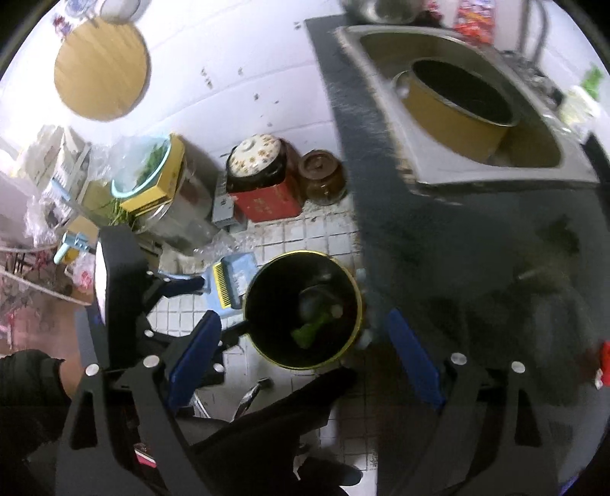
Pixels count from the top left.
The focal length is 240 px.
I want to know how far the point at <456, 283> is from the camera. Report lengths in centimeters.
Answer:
The camera is 16.3 cm from the point at <456, 283>.
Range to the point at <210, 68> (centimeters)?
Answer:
57.8 cm, roughly.
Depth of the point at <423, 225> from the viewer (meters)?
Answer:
That's 0.185 m.
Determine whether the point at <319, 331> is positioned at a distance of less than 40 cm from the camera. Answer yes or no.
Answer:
No.
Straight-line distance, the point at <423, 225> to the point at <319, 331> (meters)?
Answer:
It's about 0.498 m.
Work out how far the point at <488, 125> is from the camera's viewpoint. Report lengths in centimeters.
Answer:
About 24.4 cm from the camera.
